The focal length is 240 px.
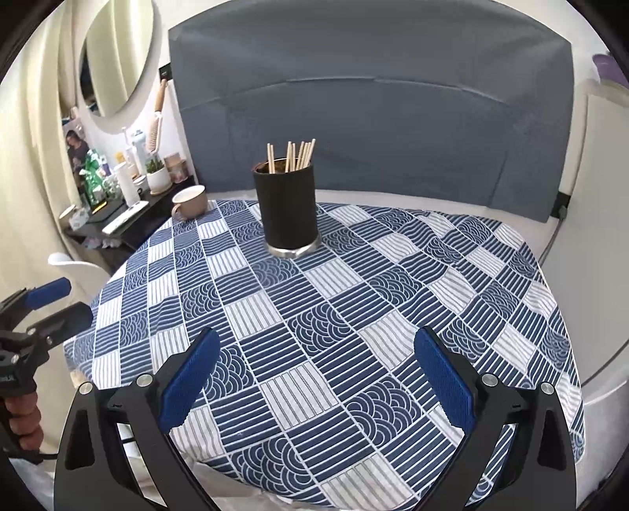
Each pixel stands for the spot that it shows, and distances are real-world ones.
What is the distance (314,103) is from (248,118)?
0.189 metres

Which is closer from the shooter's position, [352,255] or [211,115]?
[352,255]

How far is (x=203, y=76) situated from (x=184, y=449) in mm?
828

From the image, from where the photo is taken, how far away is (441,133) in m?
0.468

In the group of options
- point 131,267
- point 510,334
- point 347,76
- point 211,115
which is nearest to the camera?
point 510,334

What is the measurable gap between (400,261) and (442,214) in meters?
0.215

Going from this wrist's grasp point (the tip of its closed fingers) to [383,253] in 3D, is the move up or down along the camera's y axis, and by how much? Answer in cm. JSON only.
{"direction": "up", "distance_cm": 5.2}

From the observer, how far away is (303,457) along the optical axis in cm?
19.8

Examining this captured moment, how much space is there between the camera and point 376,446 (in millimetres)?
202

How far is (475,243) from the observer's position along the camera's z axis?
1.482ft

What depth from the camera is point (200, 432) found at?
216 millimetres

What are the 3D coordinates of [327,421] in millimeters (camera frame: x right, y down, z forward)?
(16, 182, 231)

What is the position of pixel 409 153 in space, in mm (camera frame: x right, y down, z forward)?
(239, -269, 529)

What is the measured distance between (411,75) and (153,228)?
2.591 ft

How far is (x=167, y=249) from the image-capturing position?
51.4 centimetres

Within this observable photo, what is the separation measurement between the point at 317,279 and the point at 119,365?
1.255ft

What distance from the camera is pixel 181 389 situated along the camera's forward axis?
7.0 cm

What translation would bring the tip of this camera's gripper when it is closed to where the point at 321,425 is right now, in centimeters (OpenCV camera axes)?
(0.8, 14.9, 9.9)

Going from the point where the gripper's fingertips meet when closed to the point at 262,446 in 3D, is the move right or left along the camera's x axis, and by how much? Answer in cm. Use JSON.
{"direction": "left", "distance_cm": 5.9}

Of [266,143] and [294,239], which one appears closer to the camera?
[294,239]

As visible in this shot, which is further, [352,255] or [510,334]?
[352,255]

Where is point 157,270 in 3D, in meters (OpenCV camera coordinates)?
(-0.345, 0.020, 0.455)

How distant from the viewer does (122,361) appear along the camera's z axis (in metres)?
0.284

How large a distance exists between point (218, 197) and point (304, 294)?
560mm

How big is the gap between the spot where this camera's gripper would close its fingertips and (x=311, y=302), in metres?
0.243

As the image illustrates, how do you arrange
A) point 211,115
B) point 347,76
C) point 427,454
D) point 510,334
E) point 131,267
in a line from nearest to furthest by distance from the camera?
point 427,454 < point 510,334 < point 347,76 < point 131,267 < point 211,115

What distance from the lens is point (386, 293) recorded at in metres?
0.373
